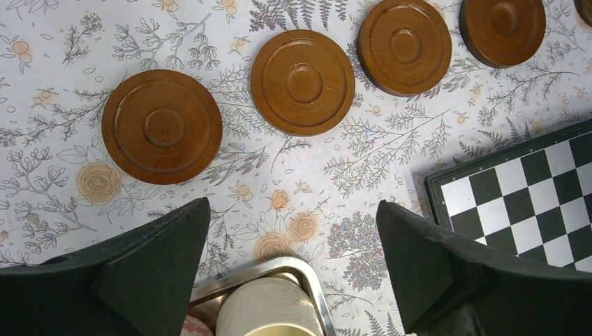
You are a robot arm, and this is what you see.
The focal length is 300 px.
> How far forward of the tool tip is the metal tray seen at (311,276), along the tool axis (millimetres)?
35 millimetres
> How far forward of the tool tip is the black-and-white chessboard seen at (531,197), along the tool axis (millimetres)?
119 millimetres
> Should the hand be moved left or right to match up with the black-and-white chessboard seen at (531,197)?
right
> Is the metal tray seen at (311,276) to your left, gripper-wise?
no
